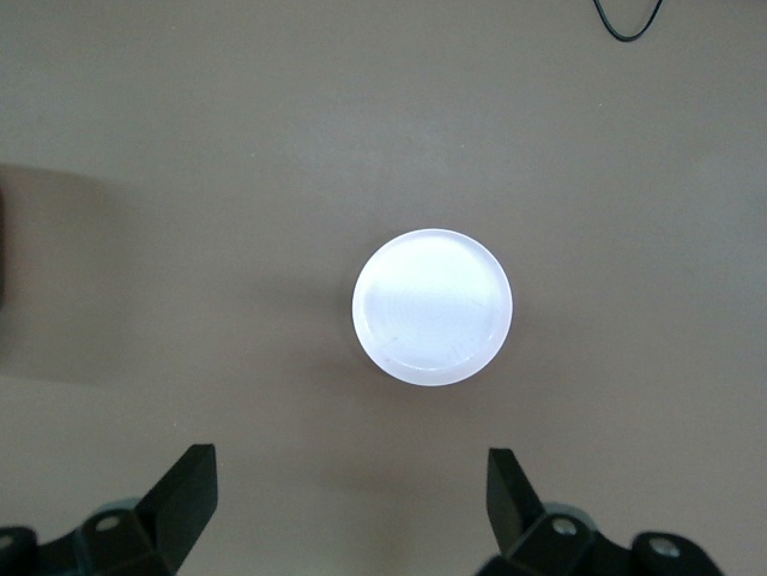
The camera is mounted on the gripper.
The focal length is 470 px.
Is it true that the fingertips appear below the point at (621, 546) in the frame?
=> no
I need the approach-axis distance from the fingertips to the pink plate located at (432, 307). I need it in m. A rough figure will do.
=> 0.38 m
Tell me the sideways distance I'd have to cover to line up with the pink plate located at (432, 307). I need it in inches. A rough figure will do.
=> 3 in to the right
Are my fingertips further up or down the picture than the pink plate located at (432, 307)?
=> down
